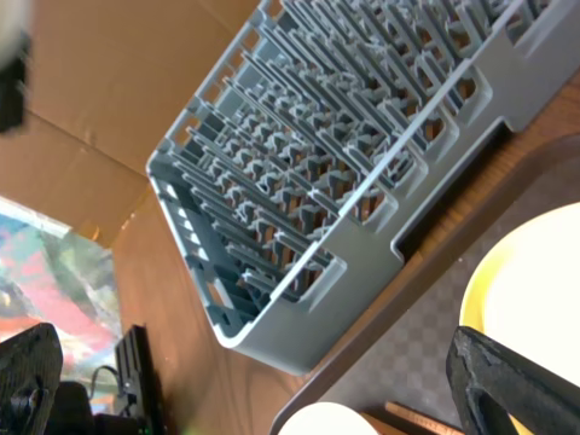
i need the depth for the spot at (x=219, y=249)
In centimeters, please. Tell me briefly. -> Somewhere near 55.2 cm.
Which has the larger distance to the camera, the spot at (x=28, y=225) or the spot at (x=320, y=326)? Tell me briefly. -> The spot at (x=28, y=225) is further.
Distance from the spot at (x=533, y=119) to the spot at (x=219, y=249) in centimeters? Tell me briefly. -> The distance is about 38.9 cm.
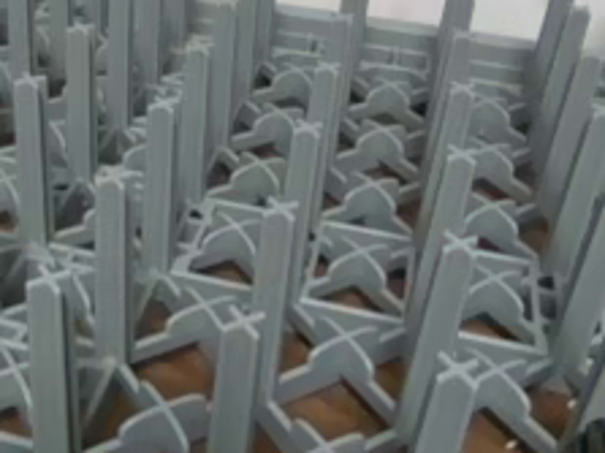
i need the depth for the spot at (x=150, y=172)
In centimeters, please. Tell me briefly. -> Somewhere near 34.2 cm.
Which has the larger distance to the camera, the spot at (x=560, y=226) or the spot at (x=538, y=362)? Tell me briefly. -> The spot at (x=560, y=226) is further.
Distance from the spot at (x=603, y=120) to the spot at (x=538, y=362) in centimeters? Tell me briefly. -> The distance is about 11.5 cm.
